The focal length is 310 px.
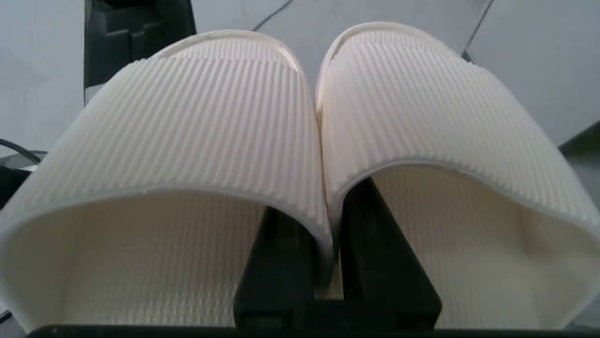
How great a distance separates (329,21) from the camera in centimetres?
91.0

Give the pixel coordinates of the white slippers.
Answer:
(234,141)

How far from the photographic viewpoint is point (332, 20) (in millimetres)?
910

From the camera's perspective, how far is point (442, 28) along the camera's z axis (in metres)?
0.848

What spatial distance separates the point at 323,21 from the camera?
2.997 ft
